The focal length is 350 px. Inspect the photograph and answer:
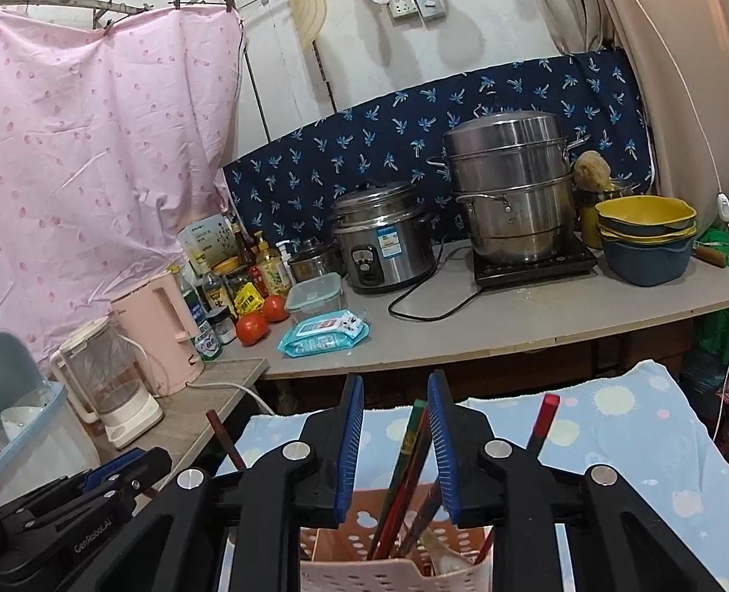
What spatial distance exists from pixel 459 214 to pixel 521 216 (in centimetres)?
43.8

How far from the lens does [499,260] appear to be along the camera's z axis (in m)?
0.748

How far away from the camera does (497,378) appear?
2.125 feet

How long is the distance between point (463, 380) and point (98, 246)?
926 mm

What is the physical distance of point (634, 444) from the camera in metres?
0.297

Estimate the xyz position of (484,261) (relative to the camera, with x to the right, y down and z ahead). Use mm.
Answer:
(282, -82, 791)

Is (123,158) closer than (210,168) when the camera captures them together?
Yes

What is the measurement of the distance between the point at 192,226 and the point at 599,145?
131.4 cm

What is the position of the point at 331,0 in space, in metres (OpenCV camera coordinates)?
(-0.149, -1.066, 0.935)

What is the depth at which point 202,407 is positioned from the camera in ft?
1.952

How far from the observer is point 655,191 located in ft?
2.367

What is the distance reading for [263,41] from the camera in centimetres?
105.3

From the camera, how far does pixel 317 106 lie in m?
1.125

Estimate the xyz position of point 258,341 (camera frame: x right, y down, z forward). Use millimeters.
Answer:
(-274, 116, 876)

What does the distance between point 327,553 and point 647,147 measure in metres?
1.137

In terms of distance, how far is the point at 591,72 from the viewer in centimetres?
71.5

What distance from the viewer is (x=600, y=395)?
1.284ft

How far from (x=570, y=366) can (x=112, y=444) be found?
948 millimetres

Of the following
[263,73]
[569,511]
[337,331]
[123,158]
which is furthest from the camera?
[263,73]

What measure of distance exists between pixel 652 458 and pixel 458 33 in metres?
1.239

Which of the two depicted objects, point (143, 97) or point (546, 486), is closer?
point (546, 486)

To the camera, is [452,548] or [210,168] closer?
[452,548]

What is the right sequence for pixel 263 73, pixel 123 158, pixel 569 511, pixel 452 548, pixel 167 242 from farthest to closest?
pixel 263 73
pixel 167 242
pixel 123 158
pixel 452 548
pixel 569 511
